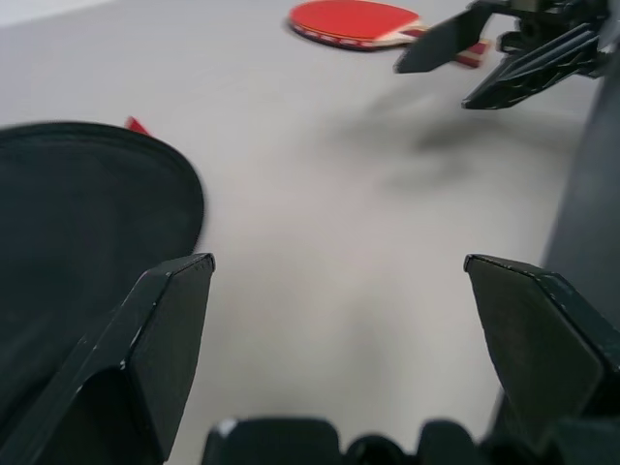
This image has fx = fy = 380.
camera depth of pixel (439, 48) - 256 millimetres
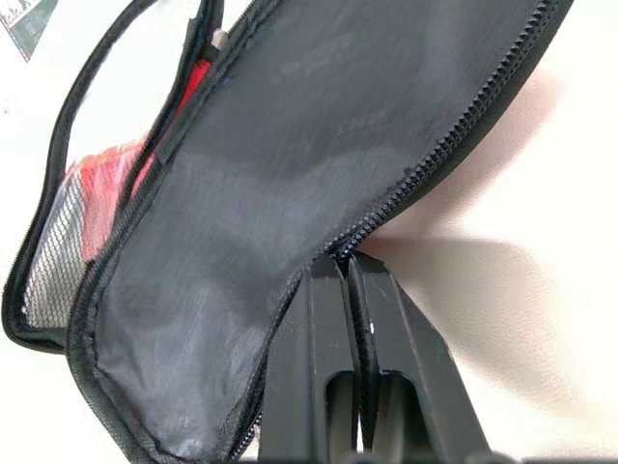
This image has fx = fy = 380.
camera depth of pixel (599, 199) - 92 millimetres
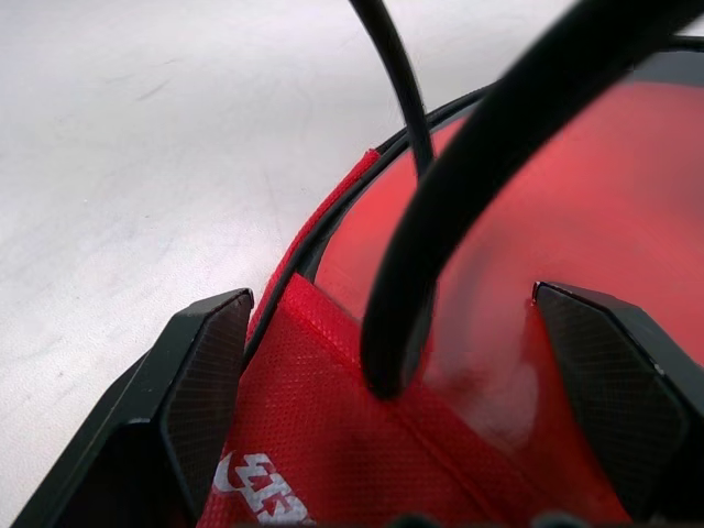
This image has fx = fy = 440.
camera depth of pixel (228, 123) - 174 millimetres
